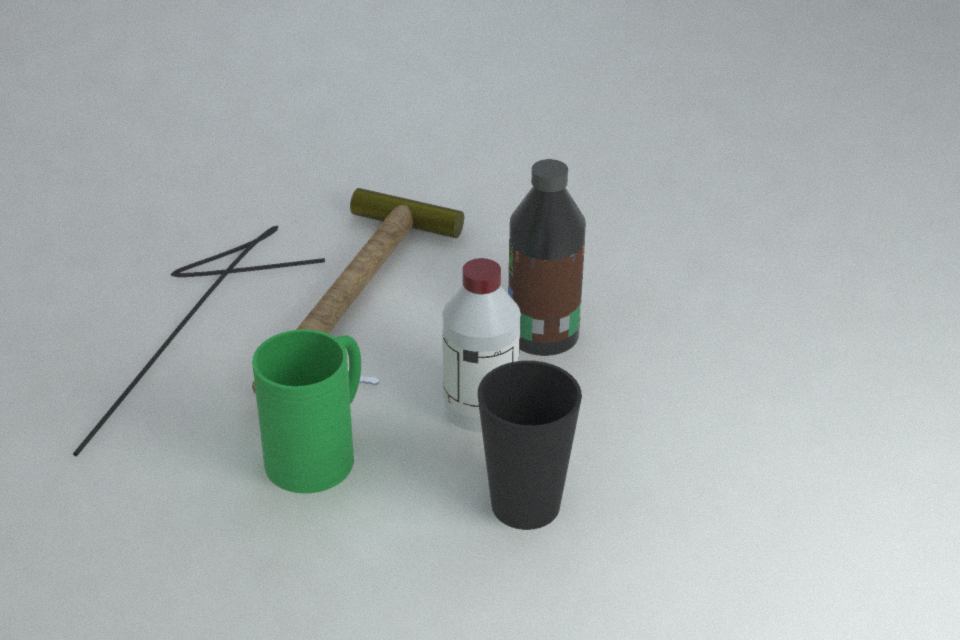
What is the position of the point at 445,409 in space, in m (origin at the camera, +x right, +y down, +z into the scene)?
(-0.028, 0.074, 1.199)

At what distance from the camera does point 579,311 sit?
4.139 ft

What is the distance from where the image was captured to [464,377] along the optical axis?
1154mm

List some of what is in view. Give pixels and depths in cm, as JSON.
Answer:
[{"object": "bottle", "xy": [547, 262], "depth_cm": 120.4}, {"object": "hammer", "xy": [378, 248], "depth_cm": 135.1}]

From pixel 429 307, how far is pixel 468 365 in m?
0.184

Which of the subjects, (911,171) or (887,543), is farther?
(911,171)

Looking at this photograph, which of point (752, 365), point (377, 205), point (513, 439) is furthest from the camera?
point (377, 205)

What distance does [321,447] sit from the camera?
1104 mm

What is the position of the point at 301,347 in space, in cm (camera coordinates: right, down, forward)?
(-13.8, 2.1, 112.7)

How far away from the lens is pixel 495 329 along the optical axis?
112.7 centimetres

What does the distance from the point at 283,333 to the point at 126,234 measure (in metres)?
0.362

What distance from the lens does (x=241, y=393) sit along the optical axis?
1.223 metres

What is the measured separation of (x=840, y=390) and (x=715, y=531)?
20.8 centimetres

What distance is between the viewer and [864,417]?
3.947 ft

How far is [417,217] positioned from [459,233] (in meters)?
0.044

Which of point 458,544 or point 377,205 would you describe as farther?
point 377,205

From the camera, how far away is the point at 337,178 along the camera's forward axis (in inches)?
58.72

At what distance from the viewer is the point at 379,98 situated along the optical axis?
162.4cm
